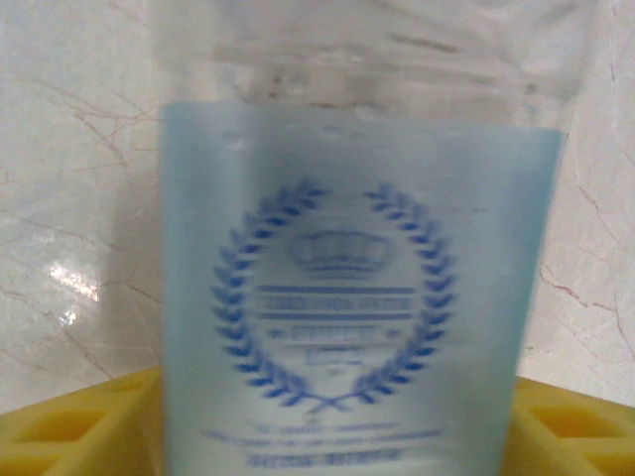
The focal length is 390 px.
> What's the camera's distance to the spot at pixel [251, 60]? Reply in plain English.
The camera is separated from the spot at pixel [251, 60] by 88 millimetres.
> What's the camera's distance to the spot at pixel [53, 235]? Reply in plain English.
The camera is separated from the spot at pixel [53, 235] by 90 millimetres.
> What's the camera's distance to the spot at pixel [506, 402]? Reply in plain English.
The camera is separated from the spot at pixel [506, 402] by 69 millimetres.
